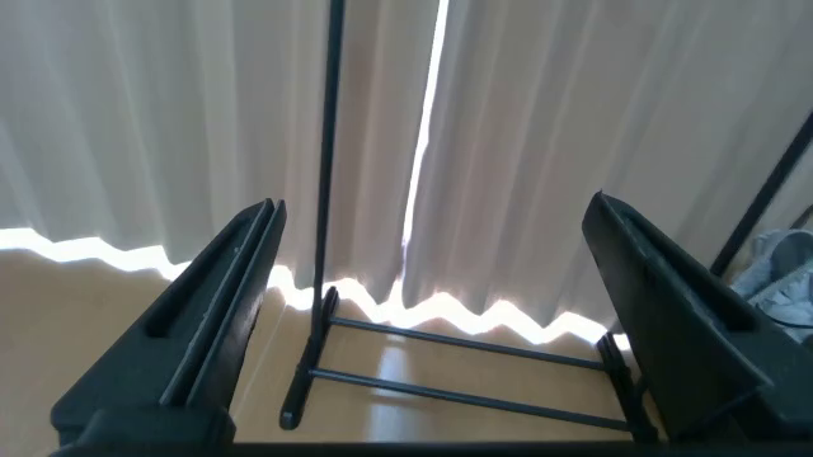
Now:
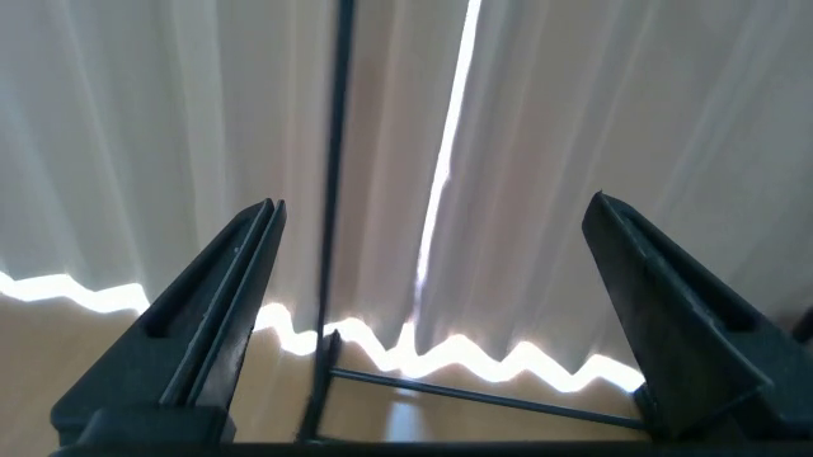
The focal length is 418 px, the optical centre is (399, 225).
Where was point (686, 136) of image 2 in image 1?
[627, 111]
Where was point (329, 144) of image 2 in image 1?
[327, 111]
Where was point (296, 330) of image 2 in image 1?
[298, 287]
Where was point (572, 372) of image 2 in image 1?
[543, 326]
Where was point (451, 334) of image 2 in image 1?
[435, 292]
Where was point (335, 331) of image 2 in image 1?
[333, 288]
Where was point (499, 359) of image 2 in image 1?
[479, 314]
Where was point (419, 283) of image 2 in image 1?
[405, 248]
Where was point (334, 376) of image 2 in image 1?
[332, 324]
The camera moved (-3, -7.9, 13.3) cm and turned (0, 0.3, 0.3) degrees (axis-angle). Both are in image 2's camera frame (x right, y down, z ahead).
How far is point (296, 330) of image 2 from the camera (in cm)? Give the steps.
In image 1: (298, 287)
Lens distortion: small
With the camera's turn undone = (298, 287) rotated by (0, -0.3, -0.3) degrees = (296, 288)
Disparity in y = 288 - 330 = -42 px
Pixels from centre = 288 - 225 = 63 px
Depth = (focal length * move down - pixels from centre * move ahead) / disparity = (418 * (-7.9) - 63 * 13.3) / (-42) = (-3302.2 - 837.9) / (-42) = -4140.1 / (-42) = 98.6 cm
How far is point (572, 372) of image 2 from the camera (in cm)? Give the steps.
In image 1: (543, 326)
Lens distortion: small
With the camera's turn undone = (543, 326) rotated by (0, -0.3, -0.3) degrees = (541, 325)
Disparity in y = 325 - 372 = -47 px
Pixels from centre = 325 - 225 = 100 px
Depth = (focal length * move down - pixels from centre * move ahead) / disparity = (418 * (-7.9) - 100 * 13.3) / (-47) = (-3302.2 - 1330) / (-47) = -4632.2 / (-47) = 98.6 cm
